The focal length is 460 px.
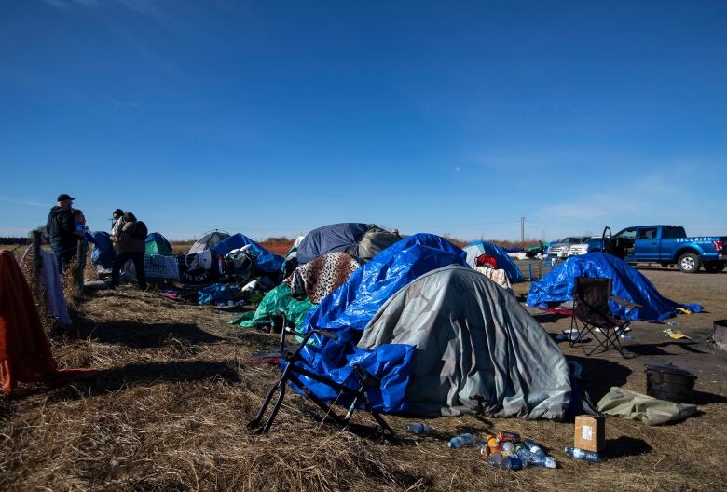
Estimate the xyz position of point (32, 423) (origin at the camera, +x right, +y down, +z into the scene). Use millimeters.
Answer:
(-2390, 1281, 3324)

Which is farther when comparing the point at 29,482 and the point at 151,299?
the point at 151,299

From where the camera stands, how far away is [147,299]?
29.5ft

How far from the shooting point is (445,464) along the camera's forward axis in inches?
135

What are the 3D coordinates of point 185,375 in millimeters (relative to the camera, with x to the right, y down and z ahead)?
(-1780, 1288, 4598)

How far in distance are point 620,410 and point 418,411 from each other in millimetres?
2076

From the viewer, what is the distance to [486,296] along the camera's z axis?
5180 millimetres

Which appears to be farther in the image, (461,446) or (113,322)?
(113,322)

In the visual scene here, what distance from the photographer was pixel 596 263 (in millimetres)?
10688

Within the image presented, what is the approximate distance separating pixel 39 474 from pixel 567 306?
10764 mm

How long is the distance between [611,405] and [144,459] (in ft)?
14.3

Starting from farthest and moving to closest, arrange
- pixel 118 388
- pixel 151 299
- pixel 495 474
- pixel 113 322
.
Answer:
pixel 151 299 → pixel 113 322 → pixel 118 388 → pixel 495 474

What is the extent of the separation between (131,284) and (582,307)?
30.9 feet

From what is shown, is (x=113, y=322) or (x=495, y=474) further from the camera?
(x=113, y=322)

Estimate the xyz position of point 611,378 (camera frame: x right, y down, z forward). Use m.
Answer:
(3.23, 1.73, 5.99)

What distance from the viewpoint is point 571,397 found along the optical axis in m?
4.68

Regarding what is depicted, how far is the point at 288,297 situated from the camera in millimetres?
8789

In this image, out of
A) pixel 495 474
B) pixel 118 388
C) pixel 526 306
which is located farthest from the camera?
pixel 526 306

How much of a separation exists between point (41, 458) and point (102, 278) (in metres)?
9.46

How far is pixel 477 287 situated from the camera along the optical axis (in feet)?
17.1

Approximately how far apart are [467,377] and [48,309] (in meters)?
5.02

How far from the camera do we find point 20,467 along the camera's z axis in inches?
109

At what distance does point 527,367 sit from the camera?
192 inches
